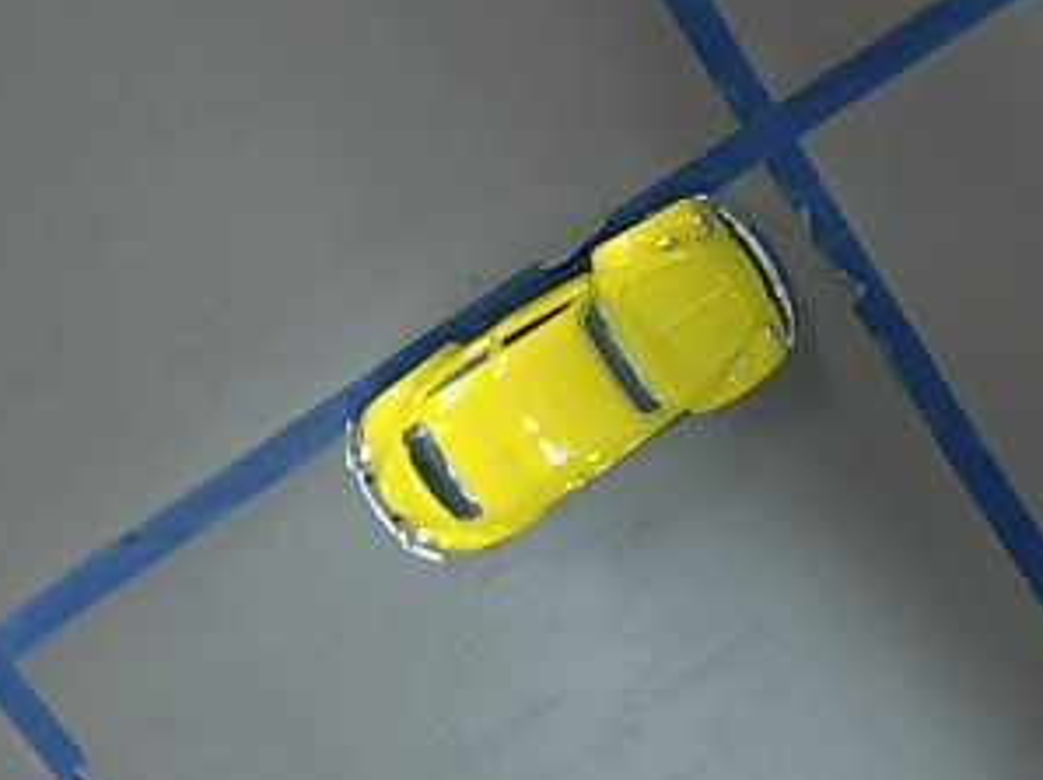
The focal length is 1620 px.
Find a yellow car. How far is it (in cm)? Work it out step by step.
Pixel: (673, 323)
Opposite edges: (371, 503), (771, 258)
Size in pixels = √((771 - 371)² + (503 - 258)²) = 469 px
Physical size ≈ 11.5 cm
Depth = focal length × physical size / size in pixels = 1620 × 11.5 / 469 = 39.7 cm
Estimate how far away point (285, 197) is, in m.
0.40
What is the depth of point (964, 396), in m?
0.41
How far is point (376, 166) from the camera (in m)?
0.40
